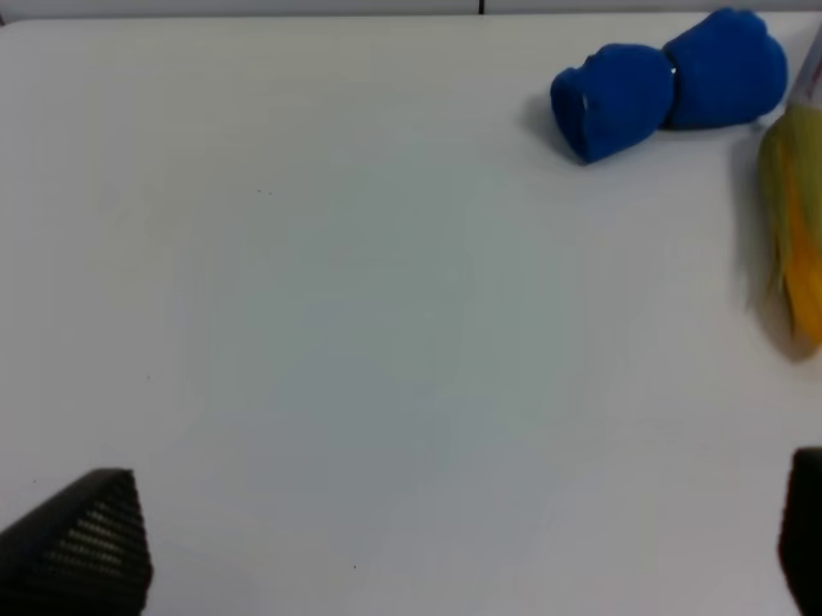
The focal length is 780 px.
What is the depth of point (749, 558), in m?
0.383
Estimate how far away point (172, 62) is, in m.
0.634
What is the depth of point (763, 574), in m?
0.379
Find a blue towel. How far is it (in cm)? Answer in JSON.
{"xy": [721, 76], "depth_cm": 56.2}
